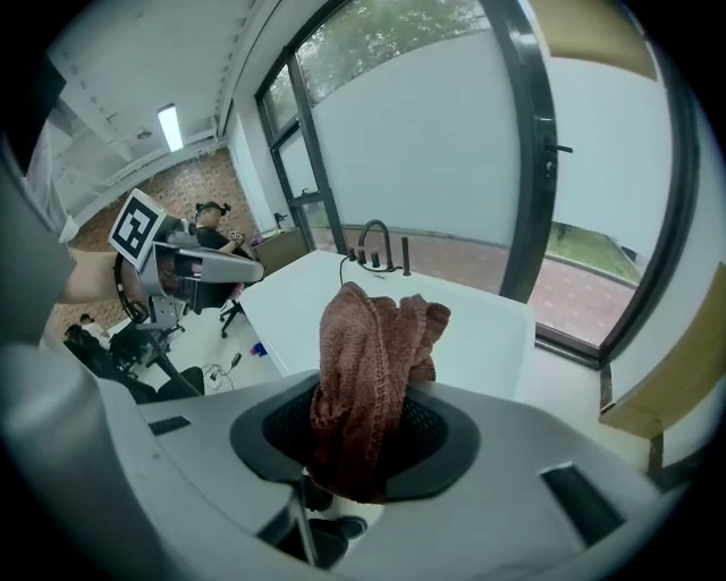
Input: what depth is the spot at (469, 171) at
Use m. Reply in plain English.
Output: 0.707 m or so.
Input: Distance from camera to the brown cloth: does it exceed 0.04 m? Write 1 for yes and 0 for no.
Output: 1
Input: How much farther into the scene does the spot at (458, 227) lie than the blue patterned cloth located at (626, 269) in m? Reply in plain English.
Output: I can't see the blue patterned cloth here.
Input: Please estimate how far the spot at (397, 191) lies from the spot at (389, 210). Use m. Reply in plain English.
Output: About 0.162 m apart.
